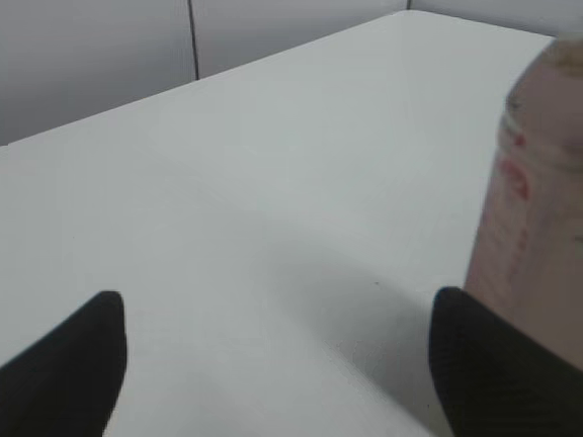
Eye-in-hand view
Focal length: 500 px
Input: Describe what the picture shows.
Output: A blurry pinkish cylindrical object stands on a pale, smooth surface, with two dark gripper fingertips at the bottom of the view.
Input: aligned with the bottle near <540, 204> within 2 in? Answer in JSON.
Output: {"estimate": false}
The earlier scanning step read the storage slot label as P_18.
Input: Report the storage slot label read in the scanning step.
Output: The storage slot label was P_18.
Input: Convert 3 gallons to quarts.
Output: 12 quarts
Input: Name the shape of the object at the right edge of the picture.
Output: Roughly cylindrical
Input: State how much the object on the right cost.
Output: Can't tell from the photo
